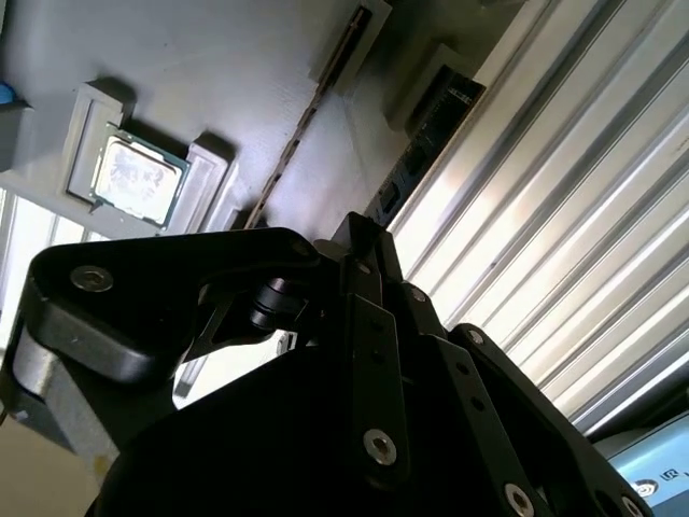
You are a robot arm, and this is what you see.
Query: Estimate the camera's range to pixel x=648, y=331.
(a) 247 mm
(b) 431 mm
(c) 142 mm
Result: (a) 247 mm
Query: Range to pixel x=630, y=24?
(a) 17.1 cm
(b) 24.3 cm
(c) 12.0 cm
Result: (a) 17.1 cm
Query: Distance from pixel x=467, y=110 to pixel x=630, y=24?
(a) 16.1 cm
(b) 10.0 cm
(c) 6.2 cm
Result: (b) 10.0 cm
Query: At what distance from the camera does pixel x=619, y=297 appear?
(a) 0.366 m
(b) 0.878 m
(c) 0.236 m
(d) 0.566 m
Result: (c) 0.236 m
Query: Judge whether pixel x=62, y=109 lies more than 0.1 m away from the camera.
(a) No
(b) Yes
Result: (b) Yes
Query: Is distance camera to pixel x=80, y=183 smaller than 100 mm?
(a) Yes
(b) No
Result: (b) No
